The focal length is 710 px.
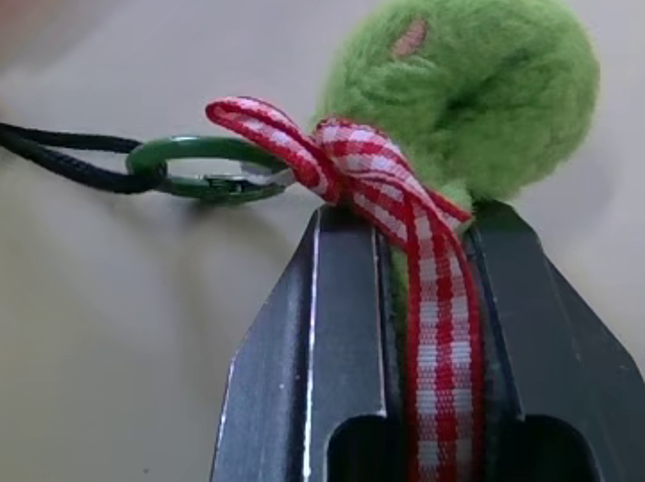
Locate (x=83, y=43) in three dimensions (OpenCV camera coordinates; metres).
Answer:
(-0.043, -0.036, 0.126)

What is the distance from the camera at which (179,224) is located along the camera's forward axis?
11.1 cm

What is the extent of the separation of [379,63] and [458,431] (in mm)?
48

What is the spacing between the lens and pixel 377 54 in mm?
90

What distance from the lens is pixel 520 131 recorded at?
0.300 feet

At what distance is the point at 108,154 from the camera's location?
11.5 cm

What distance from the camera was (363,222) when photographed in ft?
0.26

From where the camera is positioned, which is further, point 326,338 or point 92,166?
point 92,166

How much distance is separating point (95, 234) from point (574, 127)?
73 millimetres

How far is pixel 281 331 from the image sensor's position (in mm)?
71

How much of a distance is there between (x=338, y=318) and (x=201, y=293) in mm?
45

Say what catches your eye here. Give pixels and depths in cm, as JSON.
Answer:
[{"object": "green plush toggle", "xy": [477, 83], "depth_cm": 8.8}]

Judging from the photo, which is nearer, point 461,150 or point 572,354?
point 572,354

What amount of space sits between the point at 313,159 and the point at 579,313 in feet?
0.11

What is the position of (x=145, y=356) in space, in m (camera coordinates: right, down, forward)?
(-0.025, 0.016, 0.103)

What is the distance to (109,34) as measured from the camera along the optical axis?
0.13m

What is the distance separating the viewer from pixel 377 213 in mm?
75
